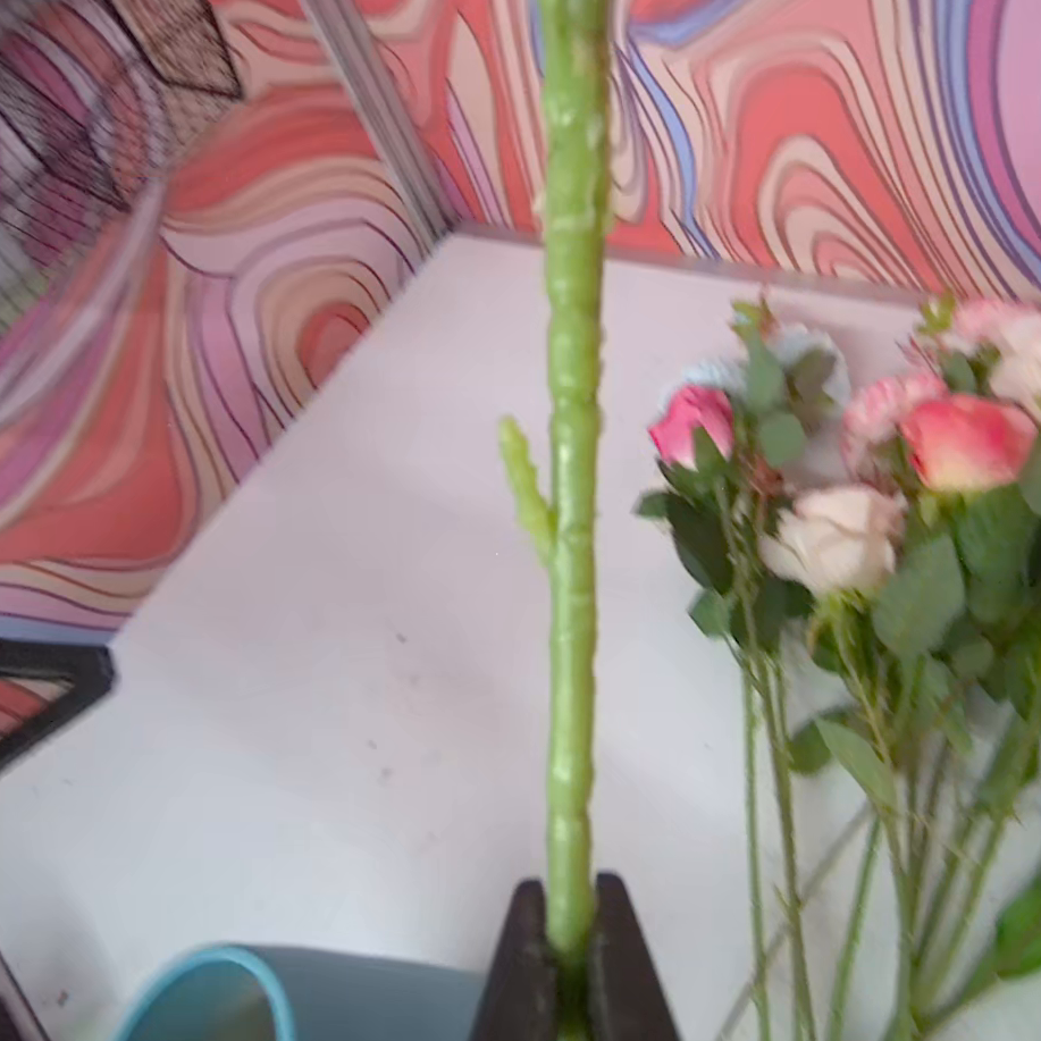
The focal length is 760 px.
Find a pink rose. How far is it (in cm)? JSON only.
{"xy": [970, 441], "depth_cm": 42.9}
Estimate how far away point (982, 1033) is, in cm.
34.2
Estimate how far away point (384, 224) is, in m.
0.88
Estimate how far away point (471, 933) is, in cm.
43.8
